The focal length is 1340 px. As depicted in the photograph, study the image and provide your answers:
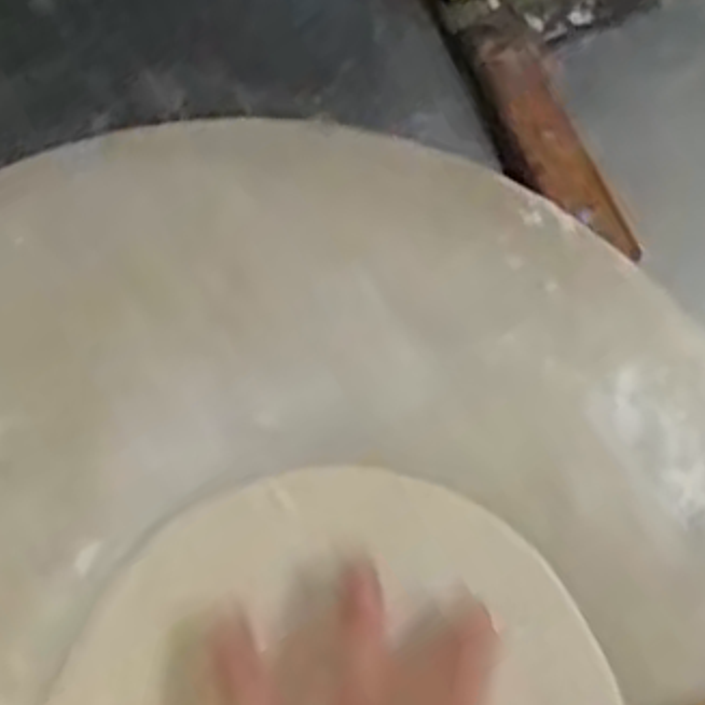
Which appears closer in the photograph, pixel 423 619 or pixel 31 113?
pixel 423 619

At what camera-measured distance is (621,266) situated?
442 millimetres

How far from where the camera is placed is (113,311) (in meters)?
0.442

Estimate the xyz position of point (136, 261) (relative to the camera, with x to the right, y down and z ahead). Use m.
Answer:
(-0.071, -0.030, 0.446)

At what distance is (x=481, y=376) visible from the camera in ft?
1.426

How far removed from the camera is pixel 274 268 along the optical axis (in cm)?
44.3

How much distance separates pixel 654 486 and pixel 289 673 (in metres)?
0.131

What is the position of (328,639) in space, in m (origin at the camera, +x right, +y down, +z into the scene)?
(-0.007, 0.083, 0.386)

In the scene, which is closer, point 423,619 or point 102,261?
point 423,619

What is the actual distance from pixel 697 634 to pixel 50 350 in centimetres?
22.4

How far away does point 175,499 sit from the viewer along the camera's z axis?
16.69 inches

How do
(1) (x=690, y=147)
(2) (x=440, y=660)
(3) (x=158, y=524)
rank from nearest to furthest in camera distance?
(2) (x=440, y=660), (3) (x=158, y=524), (1) (x=690, y=147)

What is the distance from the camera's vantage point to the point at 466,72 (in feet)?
1.962

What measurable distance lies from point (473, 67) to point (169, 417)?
0.247m

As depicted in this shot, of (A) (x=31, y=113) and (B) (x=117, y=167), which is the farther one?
(A) (x=31, y=113)

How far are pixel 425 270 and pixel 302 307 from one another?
42 mm

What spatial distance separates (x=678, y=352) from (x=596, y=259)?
0.133 feet

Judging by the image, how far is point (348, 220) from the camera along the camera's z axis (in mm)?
446

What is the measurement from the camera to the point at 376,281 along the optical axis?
1.450 feet

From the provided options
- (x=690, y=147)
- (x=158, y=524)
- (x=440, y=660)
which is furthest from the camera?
(x=690, y=147)

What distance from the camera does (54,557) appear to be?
0.420 m

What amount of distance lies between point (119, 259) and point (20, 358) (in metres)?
0.046

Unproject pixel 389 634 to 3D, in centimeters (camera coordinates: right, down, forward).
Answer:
(1.1, 8.2, 38.6)
